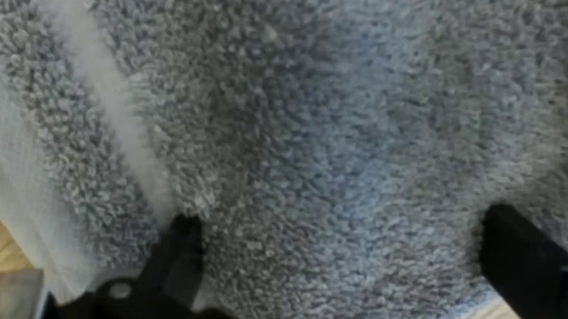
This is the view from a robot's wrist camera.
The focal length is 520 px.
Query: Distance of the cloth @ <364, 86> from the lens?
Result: 0.143 metres, roughly.
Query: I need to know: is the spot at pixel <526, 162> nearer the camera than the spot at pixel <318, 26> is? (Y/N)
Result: N.
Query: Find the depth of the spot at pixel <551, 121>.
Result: Its depth is about 0.154 metres.
